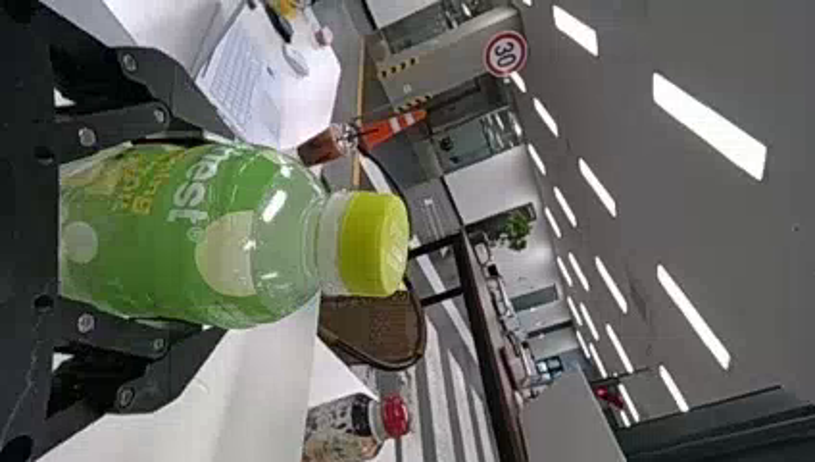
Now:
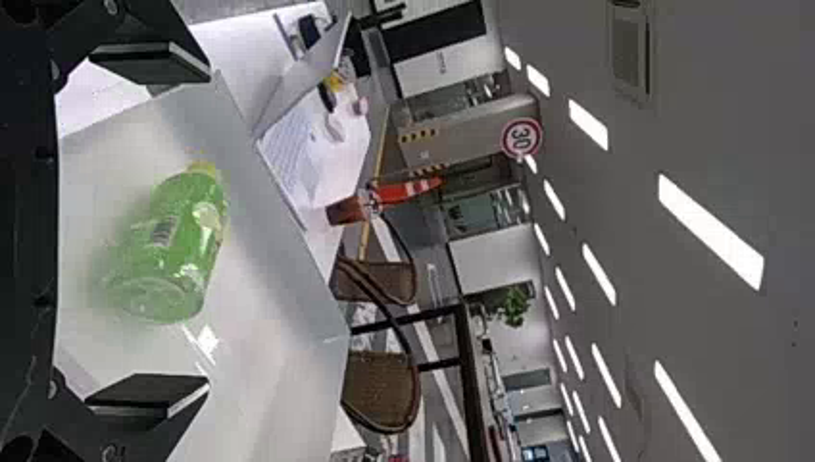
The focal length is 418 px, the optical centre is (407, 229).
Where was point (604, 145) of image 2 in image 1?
[594, 51]
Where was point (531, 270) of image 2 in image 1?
[529, 192]
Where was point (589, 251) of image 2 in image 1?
[585, 165]
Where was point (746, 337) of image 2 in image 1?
[748, 230]
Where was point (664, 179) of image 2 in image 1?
[660, 79]
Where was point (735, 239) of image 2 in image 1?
[735, 131]
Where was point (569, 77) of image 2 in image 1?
out of view
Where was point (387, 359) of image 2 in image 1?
[388, 297]
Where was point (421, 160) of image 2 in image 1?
[405, 94]
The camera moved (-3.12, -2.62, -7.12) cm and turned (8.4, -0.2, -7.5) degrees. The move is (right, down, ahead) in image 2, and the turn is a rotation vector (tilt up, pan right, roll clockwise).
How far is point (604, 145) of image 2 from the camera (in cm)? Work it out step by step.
Same point in image 1: (594, 51)
Lens distortion: small
Without the rotation = (594, 51) rotated by (-8.4, 0.2, 7.5) degrees = (604, 144)
Shift in y = 144 − 145 = -1 px, too small to triangulate
Depth ≈ 467.8 cm
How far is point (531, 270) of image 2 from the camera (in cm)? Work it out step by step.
Same point in image 1: (529, 192)
Lens distortion: small
Without the rotation = (529, 192) rotated by (-8.4, 0.2, 7.5) degrees = (530, 270)
Shift in x = 530 − 531 = -1 px, too small to triangulate
Depth ≈ 1001.6 cm
